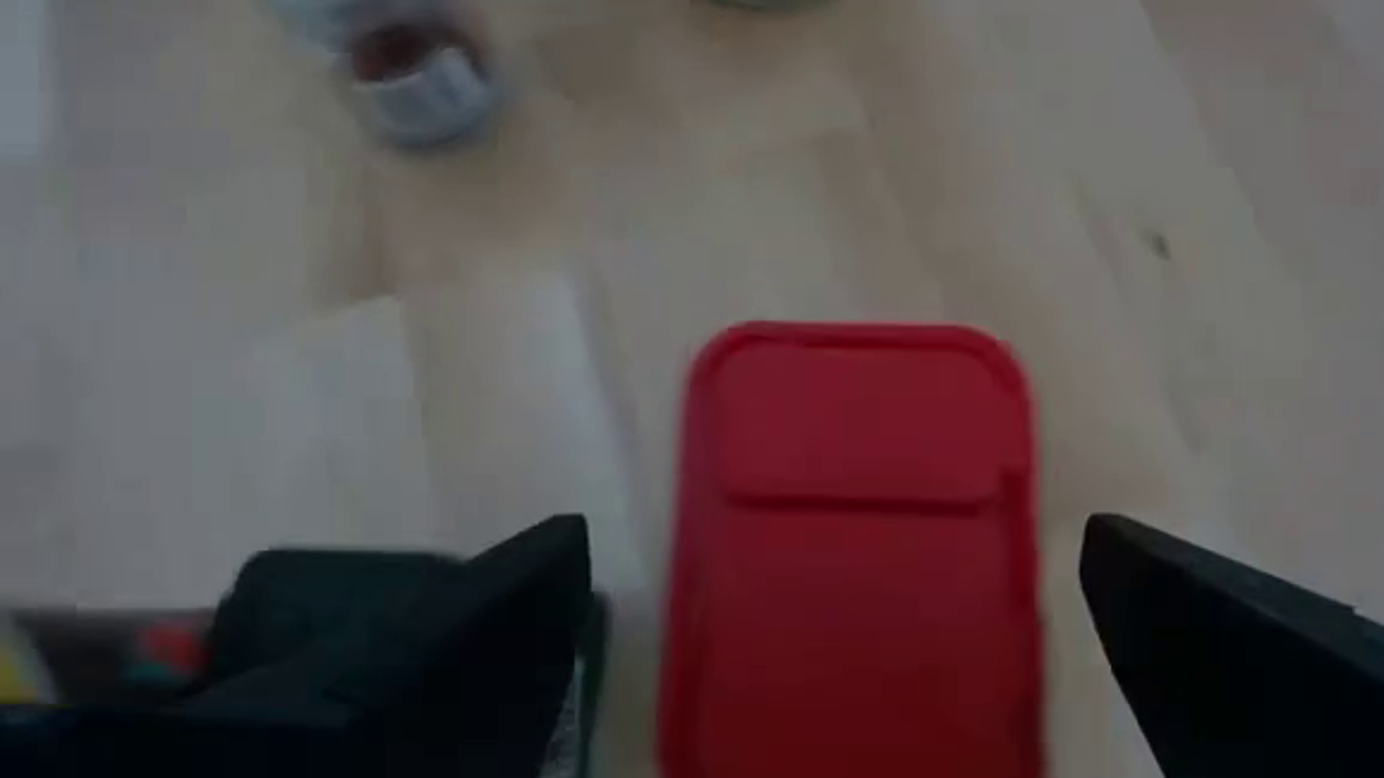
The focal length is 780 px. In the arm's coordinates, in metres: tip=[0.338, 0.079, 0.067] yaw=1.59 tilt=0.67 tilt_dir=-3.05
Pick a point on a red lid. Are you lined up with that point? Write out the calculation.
Red lid: pixel (853, 693)
Spot straight below the gripper: (852, 541)
Error right in the picture ≈ 0.000 m
Error up in the picture ≈ -0.020 m
Picture right, in the arm's axes = (cos(yaw), sin(yaw)) = (cos(1.59), sin(1.59)) = (-0.019, 1.000)
Picture up, in the arm's axes = (-sin(yaw), cos(yaw)) = (-1.000, -0.019)
Move = error right * picture right + error up * picture up = 0.000 * (-0.019, 1.000) + (-0.020) * (-1.000, -0.019) = (0.020, 0.000) m
New position = tip + move = (0.338, 0.079) + (0.020, 0.000) = (0.358, 0.079) m
Distance to move = sqrt(0.020^2 + 0.000^2) = 0.02000 m
Lined up (within 0.02 m)? 0.02000 >= 0.02, so no
